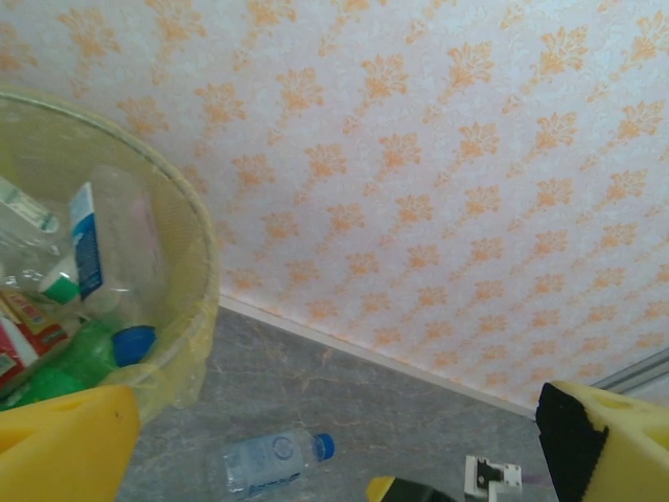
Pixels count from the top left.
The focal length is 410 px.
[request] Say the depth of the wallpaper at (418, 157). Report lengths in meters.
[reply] 0.518
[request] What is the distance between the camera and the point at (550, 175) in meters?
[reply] 0.533
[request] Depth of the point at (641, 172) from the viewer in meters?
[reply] 0.530
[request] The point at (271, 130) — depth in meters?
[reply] 0.494
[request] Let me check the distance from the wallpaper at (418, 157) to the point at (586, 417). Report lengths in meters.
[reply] 0.472
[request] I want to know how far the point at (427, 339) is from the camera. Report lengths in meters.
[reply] 0.772
